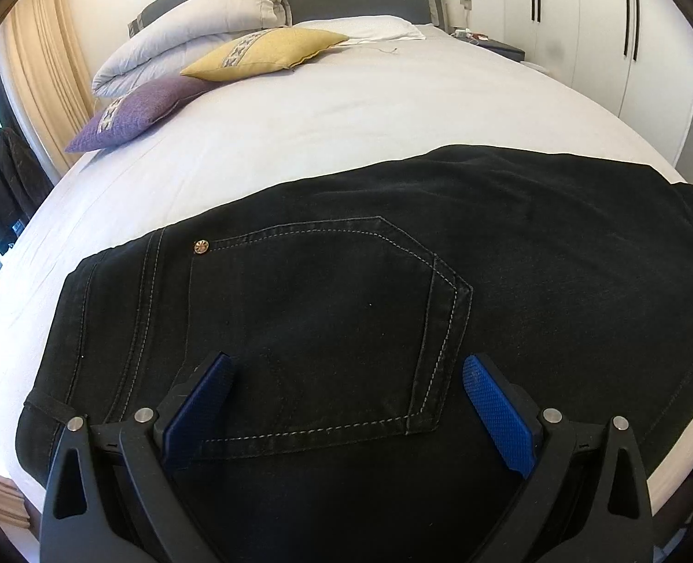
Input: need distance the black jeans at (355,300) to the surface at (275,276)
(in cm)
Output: 4.9
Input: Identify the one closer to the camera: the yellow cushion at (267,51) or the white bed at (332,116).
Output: white bed
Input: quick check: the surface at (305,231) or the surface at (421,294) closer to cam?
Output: surface at (421,294)
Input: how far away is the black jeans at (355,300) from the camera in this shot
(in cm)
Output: 14.5
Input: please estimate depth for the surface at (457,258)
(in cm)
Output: 15.7
